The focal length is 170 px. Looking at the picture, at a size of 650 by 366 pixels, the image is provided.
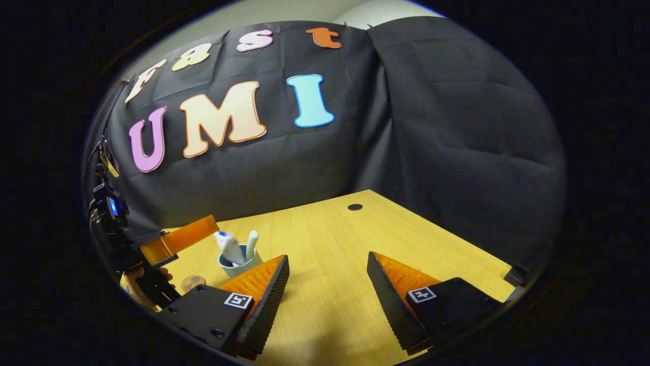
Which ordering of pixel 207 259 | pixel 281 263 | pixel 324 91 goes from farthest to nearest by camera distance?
pixel 324 91 > pixel 207 259 > pixel 281 263

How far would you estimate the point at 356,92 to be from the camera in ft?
2.090

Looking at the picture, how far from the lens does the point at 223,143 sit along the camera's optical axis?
0.531 metres

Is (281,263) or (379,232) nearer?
(281,263)

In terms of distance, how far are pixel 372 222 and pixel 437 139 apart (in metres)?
0.488

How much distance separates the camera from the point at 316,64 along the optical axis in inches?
22.72

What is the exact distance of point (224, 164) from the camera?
1.809 ft

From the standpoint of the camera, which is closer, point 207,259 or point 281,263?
point 281,263

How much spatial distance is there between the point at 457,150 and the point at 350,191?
20.46 inches

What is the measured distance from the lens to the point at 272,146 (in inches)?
23.66

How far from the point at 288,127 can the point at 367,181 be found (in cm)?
44.0

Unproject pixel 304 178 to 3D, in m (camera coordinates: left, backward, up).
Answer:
(0.083, -0.666, 0.046)

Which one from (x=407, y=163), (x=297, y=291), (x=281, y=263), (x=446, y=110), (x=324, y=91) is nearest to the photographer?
(x=281, y=263)

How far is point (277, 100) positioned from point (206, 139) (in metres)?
0.345

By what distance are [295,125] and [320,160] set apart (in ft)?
0.649

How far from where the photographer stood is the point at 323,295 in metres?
0.210

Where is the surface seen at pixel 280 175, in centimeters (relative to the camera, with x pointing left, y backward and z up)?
(17.8, -63.5, 5.6)

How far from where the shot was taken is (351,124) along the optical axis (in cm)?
66.2

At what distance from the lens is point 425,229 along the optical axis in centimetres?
35.1

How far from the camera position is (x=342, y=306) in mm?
181

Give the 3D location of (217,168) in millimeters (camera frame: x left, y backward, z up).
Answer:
(430, -544, 88)

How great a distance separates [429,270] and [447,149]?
21.32 inches
